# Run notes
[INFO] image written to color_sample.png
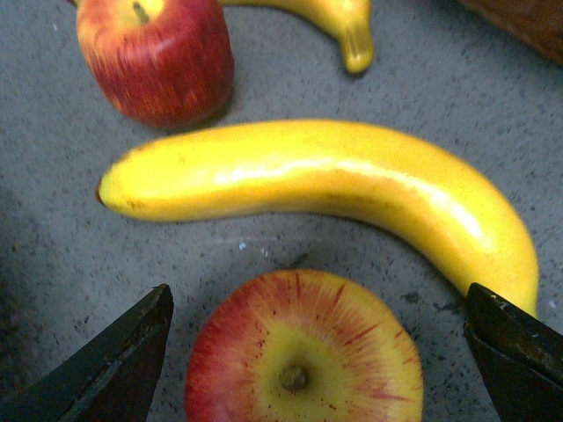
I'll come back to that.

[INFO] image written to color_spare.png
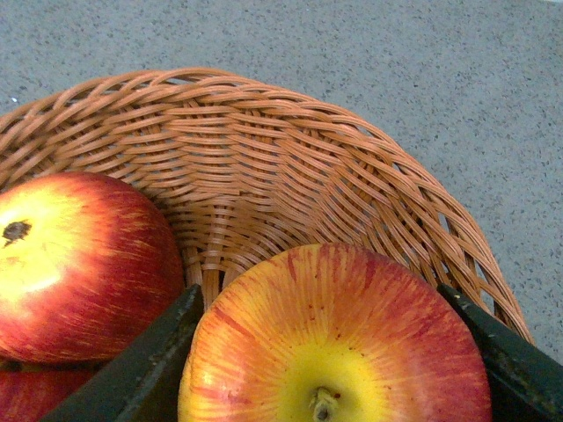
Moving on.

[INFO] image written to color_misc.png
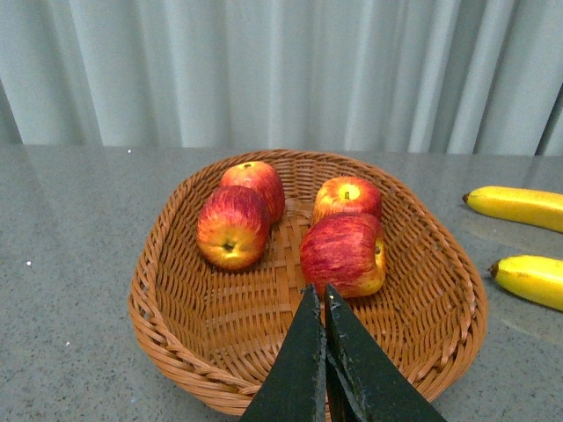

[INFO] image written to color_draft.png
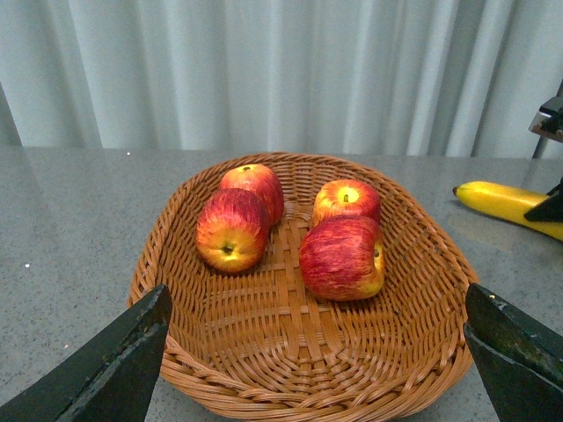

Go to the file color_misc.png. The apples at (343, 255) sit 253 millimeters from the camera.
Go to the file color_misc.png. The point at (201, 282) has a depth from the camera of 299 millimeters.
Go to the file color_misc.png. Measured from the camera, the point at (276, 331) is 260 millimeters away.
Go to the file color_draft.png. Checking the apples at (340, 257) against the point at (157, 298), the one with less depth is the point at (157, 298).
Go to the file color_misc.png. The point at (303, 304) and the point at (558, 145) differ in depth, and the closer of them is the point at (303, 304).
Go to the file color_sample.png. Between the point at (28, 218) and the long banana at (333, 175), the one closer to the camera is the long banana at (333, 175).
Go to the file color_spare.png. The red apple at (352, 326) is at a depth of 67 millimeters.
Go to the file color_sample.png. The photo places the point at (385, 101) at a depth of 194 millimeters.
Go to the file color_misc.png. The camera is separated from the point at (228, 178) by 355 millimeters.
